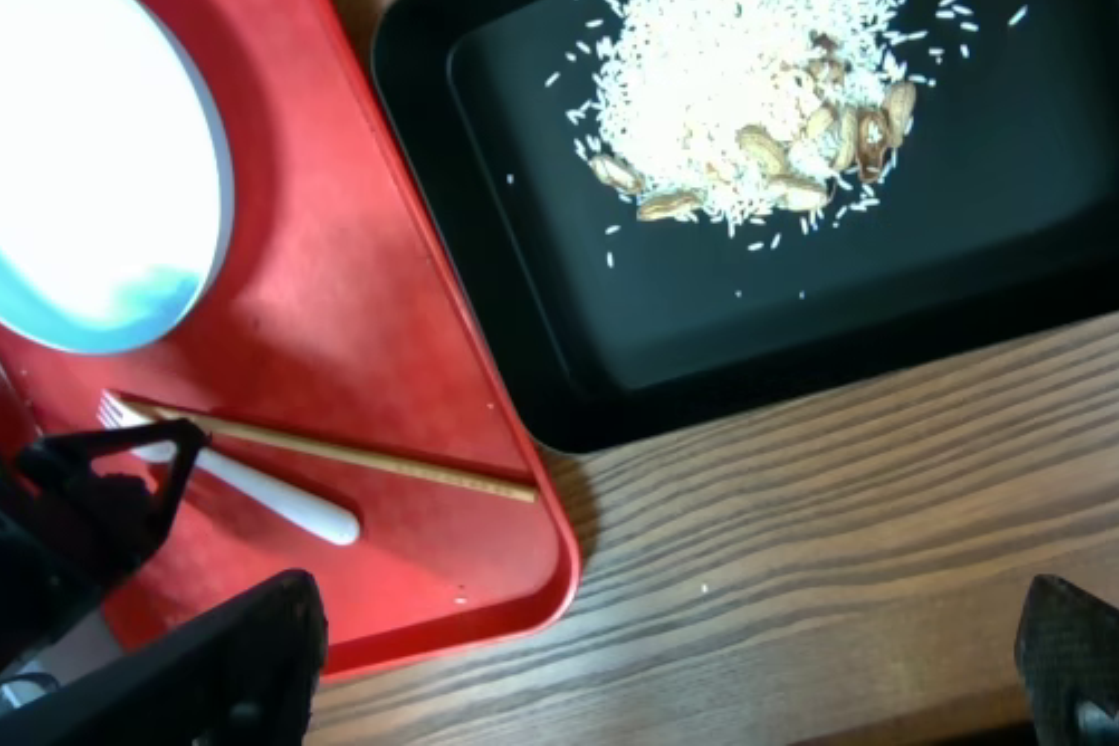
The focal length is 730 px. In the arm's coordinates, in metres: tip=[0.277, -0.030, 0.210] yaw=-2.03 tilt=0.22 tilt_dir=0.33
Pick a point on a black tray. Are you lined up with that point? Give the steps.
Black tray: pixel (1066, 211)
Going straight down, the gripper lands at: (755, 287)
Error right in the picture: about 0.116 m
Error up in the picture: about 0.034 m
Picture right, in the arm's axes = (cos(yaw), sin(yaw)) = (cos(-2.03), sin(-2.03)) = (-0.443, -0.896)
Picture up, in the arm's axes = (-sin(yaw), cos(yaw)) = (0.896, -0.443)
Move = error right * picture right + error up * picture up = 0.116 * (-0.443, -0.896) + 0.034 * (0.896, -0.443) = (-0.021, -0.119) m
New position = tip + move = (0.277, -0.030) + (-0.021, -0.119) = (0.256, -0.149) m
Distance to move = sqrt((-0.021)^2 + (-0.119)^2) = 0.121 m
Lined up (within 0.02 m)? 0.121 >= 0.02, so no
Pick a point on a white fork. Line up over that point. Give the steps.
White fork: pixel (307, 510)
Going straight down, the gripper lands at: (755, 287)
Error right in the picture: about -0.224 m
Error up in the picture: about -0.124 m
Picture right, in the arm's axes = (cos(yaw), sin(yaw)) = (cos(-2.03), sin(-2.03)) = (-0.443, -0.896)
Picture up, in the arm's axes = (-sin(yaw), cos(yaw)) = (0.896, -0.443)
Move = error right * picture right + error up * picture up = -0.224 * (-0.443, -0.896) + (-0.124) * (0.896, -0.443) = (-0.012, 0.256) m
New position = tip + move = (0.277, -0.030) + (-0.012, 0.256) = (0.265, 0.226) m
Distance to move = sqrt((-0.012)^2 + 0.256^2) = 0.256 m
Already lined up (within 0.02 m)? 0.256 >= 0.02, so no
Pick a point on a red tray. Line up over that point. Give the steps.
Red tray: pixel (327, 347)
Going straight down, the gripper lands at: (755, 287)
Error right in the picture: about -0.205 m
Error up in the picture: about -0.038 m
Picture right, in the arm's axes = (cos(yaw), sin(yaw)) = (cos(-2.03), sin(-2.03)) = (-0.443, -0.896)
Picture up, in the arm's axes = (-sin(yaw), cos(yaw)) = (0.896, -0.443)
Move = error right * picture right + error up * picture up = -0.205 * (-0.443, -0.896) + (-0.038) * (0.896, -0.443) = (0.057, 0.201) m
New position = tip + move = (0.277, -0.030) + (0.057, 0.201) = (0.334, 0.171) m
Distance to move = sqrt(0.057^2 + 0.201^2) = 0.209 m
Already lined up (within 0.02 m)? 0.209 >= 0.02, so no
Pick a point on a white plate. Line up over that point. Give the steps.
White plate: pixel (99, 179)
Going straight down, the gripper lands at: (755, 287)
Error right in the picture: about -0.314 m
Error up in the picture: about 0.040 m
Picture right, in the arm's axes = (cos(yaw), sin(yaw)) = (cos(-2.03), sin(-2.03)) = (-0.443, -0.896)
Picture up, in the arm's axes = (-sin(yaw), cos(yaw)) = (0.896, -0.443)
Move = error right * picture right + error up * picture up = -0.314 * (-0.443, -0.896) + 0.040 * (0.896, -0.443) = (0.175, 0.264) m
New position = tip + move = (0.277, -0.030) + (0.175, 0.264) = (0.452, 0.234) m
Distance to move = sqrt(0.175^2 + 0.264^2) = 0.317 m
Already lined up (within 0.02 m)? 0.317 >= 0.02, so no
